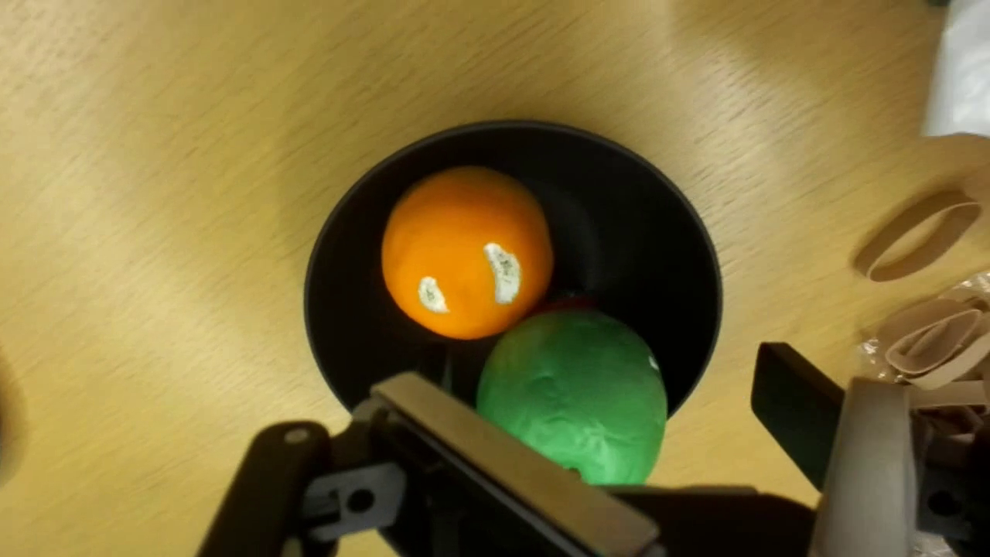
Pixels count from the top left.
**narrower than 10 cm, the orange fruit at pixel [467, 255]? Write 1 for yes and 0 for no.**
1

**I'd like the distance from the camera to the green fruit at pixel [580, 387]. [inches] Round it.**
about 8 in

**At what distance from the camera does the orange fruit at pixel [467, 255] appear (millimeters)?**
about 213 mm

